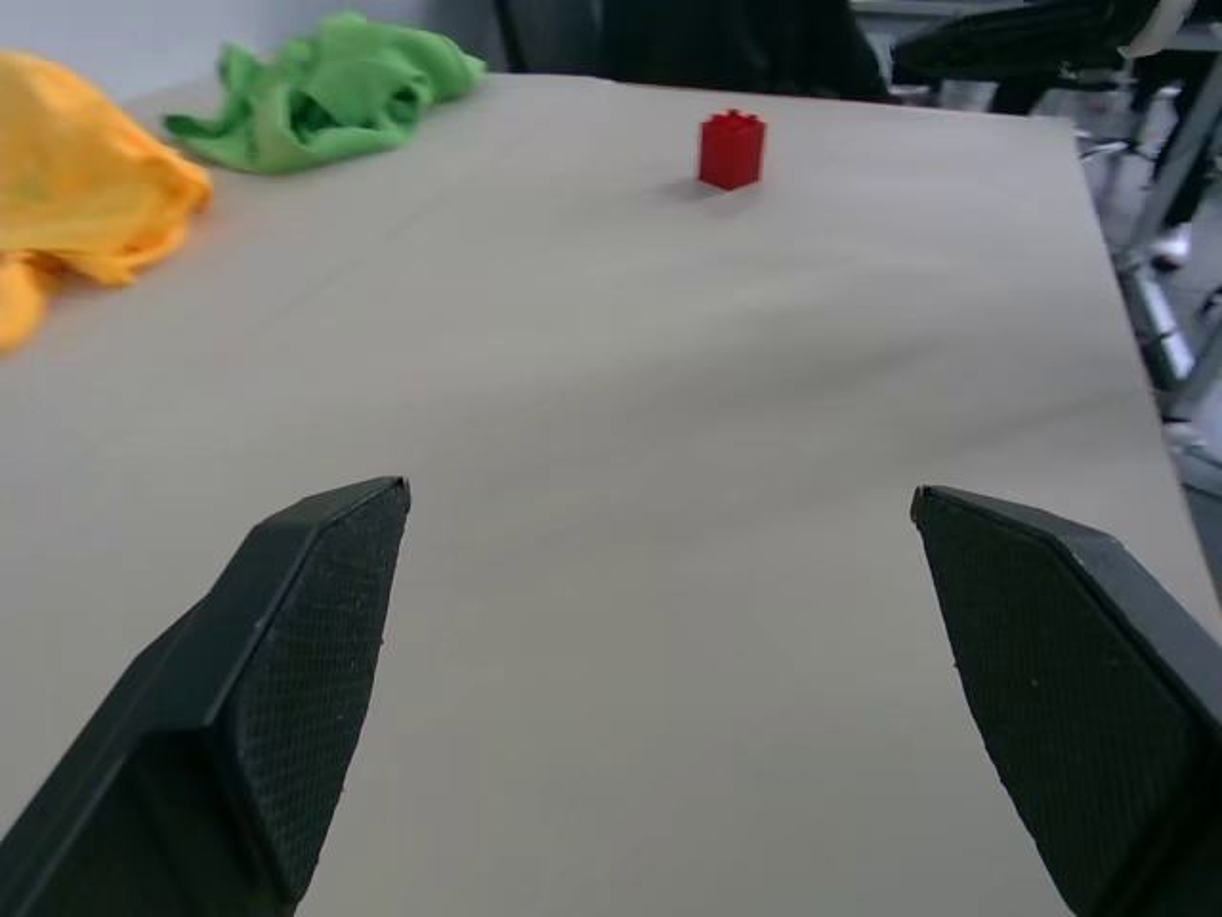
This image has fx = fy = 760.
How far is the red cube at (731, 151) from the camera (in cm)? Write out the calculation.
Actual size ≈ 5.2 cm
Endpoints: (729, 190), (734, 110)
Apparent size = √((734 - 729)² + (190 - 110)²) = 80 px
Distance = focal length × actual size / apparent size = 760 × 5.2 / 80 = 49.4 cm
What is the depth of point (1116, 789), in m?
0.064
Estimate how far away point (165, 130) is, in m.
0.617
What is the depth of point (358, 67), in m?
0.580
